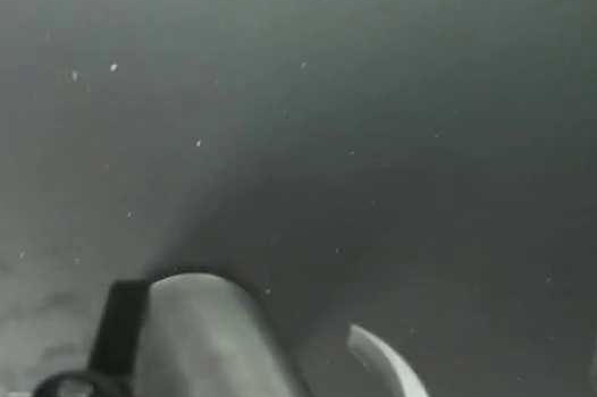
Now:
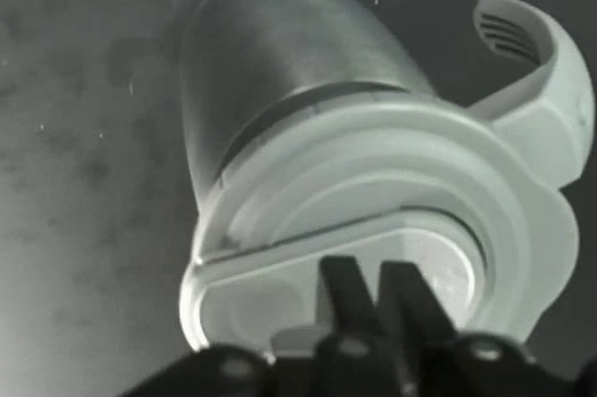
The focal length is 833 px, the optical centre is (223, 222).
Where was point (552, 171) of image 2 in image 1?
out of view
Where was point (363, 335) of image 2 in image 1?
on the gripper
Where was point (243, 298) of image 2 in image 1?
out of view
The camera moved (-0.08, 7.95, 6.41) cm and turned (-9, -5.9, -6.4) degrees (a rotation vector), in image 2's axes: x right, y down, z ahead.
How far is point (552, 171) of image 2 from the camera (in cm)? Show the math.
In image 1: out of view, so can't triangulate
Estimated depth ≈ 20.9 cm
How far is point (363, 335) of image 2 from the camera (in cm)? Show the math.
In image 1: it moves with the camera, so can't triangulate
Estimated depth ≈ 13.0 cm
